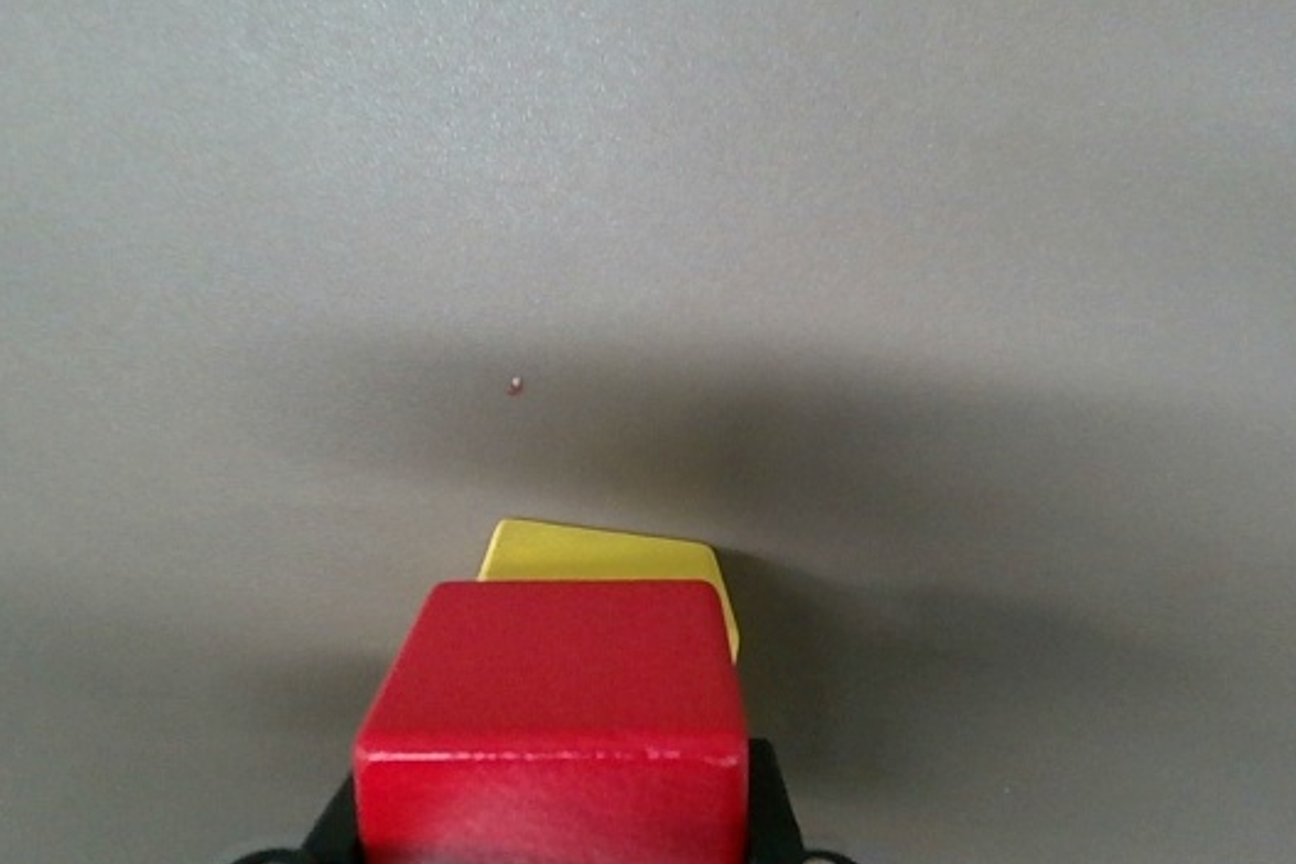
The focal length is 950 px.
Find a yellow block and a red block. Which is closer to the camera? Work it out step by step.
Yellow block: pixel (526, 548), depth ≈ 20.2 cm
Red block: pixel (553, 744), depth ≈ 12.0 cm
Depths: 12.0 < 20.2
Closer to the camera: red block
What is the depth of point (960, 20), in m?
0.195
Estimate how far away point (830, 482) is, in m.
0.215
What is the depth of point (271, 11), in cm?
19.1
